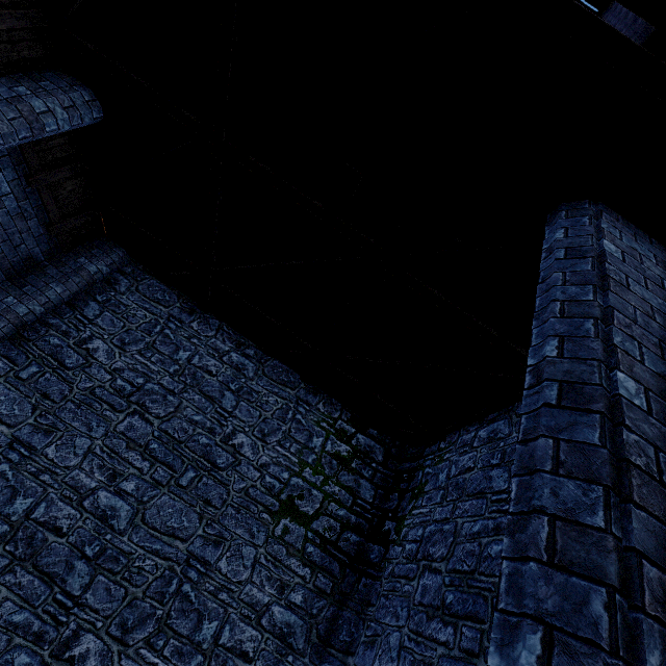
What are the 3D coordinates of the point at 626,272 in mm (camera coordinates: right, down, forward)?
(2224, -461, 2520)

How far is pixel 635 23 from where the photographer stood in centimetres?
318

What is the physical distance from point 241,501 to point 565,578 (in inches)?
241

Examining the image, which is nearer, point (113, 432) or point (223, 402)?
point (113, 432)

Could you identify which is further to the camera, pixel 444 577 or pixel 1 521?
pixel 1 521

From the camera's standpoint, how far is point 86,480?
5.64m

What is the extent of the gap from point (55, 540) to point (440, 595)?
5.71 metres

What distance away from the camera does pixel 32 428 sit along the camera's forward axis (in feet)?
18.9

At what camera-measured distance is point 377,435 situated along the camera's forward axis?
26.1ft

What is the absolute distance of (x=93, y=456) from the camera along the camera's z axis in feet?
19.1

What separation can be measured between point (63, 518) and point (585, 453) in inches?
277

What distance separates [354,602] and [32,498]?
5.53 metres

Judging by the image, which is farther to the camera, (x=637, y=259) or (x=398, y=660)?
(x=398, y=660)

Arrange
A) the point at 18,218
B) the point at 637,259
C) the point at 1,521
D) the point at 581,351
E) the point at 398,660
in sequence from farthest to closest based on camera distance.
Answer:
the point at 18,218 → the point at 1,521 → the point at 398,660 → the point at 637,259 → the point at 581,351

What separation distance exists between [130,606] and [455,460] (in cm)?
562

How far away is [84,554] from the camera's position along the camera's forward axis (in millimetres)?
5168

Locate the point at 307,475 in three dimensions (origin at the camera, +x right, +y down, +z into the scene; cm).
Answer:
(-53, 296, 694)

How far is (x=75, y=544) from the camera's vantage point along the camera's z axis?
518cm

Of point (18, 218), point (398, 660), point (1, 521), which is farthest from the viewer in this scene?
point (18, 218)

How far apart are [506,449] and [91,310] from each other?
8317 mm

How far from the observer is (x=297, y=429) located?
24.2ft

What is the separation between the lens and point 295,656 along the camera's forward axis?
5.38 metres

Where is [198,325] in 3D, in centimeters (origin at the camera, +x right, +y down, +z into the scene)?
(-317, -18, 782)
